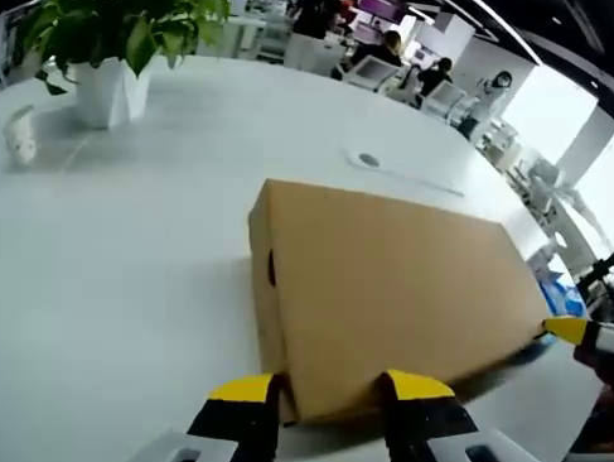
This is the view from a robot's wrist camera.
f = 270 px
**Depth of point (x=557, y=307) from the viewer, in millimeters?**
295

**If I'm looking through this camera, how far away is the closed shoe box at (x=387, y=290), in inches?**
5.6

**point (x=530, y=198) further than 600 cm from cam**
no

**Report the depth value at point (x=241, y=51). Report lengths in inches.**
101.8

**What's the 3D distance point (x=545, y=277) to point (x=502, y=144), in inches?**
173.2

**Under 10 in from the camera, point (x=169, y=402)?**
yes

